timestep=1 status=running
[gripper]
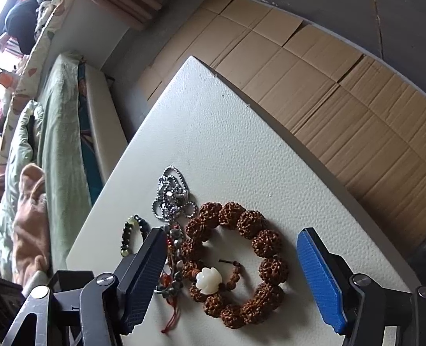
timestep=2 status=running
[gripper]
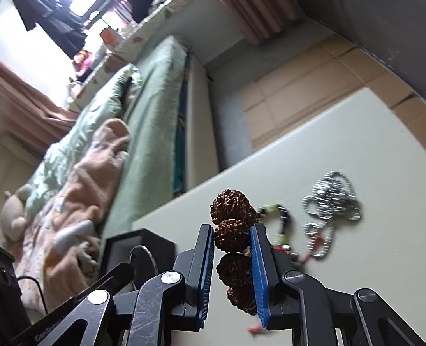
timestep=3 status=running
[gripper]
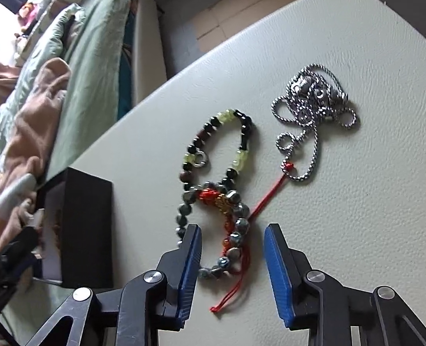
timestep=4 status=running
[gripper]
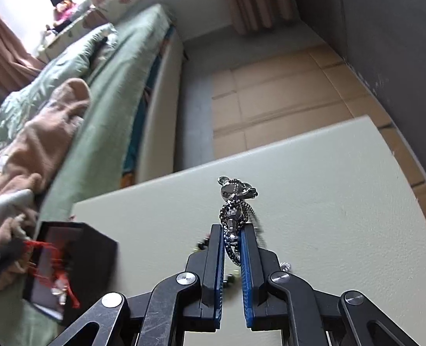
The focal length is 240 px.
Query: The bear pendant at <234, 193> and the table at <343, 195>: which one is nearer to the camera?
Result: bear pendant
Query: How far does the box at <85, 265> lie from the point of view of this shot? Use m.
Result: 0.216
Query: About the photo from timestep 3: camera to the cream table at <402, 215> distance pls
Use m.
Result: 0.099
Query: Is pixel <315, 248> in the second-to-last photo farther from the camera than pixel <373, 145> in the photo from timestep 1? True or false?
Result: false
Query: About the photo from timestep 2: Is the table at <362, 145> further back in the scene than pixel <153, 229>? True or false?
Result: false
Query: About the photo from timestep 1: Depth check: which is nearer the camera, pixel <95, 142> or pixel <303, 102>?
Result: pixel <303, 102>
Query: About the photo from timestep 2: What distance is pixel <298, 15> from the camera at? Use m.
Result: 1.304
